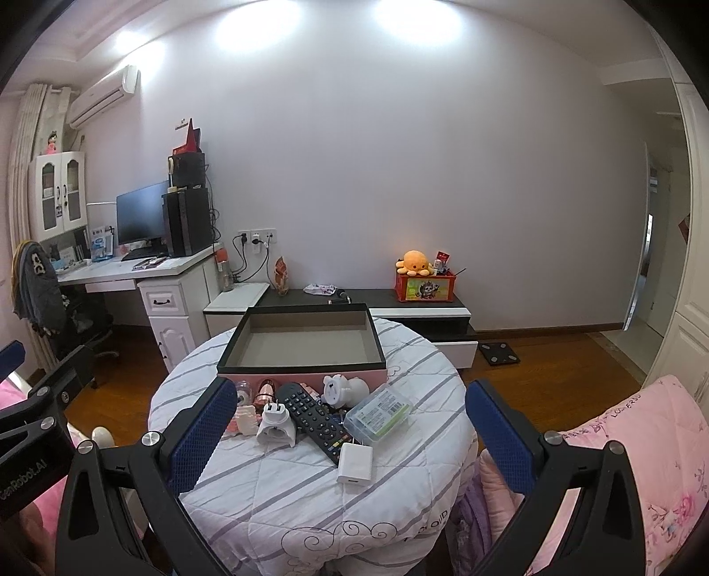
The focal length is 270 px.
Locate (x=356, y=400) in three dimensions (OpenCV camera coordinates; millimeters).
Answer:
(11, 145, 394)

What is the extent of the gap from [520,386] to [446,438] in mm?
1410

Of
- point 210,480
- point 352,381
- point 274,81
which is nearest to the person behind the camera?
point 210,480

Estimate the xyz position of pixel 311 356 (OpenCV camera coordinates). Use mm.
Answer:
(-76, 104, 535)

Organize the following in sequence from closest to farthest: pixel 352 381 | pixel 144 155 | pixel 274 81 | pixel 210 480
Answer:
pixel 210 480 < pixel 352 381 < pixel 274 81 < pixel 144 155

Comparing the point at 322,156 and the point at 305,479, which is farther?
the point at 322,156

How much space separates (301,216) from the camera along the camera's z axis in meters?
1.554

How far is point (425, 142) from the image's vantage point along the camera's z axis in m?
1.373

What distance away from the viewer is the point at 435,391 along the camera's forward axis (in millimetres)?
434

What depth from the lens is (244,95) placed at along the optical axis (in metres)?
1.227

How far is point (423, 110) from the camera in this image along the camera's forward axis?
50.72 inches

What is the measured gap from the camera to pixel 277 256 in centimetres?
165.1

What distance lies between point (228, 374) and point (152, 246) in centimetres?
165.2

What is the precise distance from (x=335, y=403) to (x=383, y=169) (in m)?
1.431

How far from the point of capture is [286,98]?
4.111 feet

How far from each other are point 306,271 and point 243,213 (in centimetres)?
54.7

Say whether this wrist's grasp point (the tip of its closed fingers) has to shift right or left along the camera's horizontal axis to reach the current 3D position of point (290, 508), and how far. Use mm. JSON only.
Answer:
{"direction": "left", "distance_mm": 68}

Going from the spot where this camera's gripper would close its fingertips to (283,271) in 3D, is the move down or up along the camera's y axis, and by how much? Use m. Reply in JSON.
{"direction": "up", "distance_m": 0.228}

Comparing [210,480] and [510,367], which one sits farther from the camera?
[510,367]

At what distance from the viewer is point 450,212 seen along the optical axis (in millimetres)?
1545

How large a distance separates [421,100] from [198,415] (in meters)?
1.790

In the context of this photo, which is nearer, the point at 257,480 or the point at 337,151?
the point at 257,480

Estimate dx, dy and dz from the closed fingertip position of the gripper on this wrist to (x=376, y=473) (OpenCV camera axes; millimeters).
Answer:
(33, 175, 163)

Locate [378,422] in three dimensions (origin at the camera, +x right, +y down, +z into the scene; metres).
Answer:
(0.039, 0.158, 0.340)

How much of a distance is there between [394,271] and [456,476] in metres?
1.487

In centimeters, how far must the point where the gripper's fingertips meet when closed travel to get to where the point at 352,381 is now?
28.8

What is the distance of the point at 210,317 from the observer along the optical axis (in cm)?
139.5
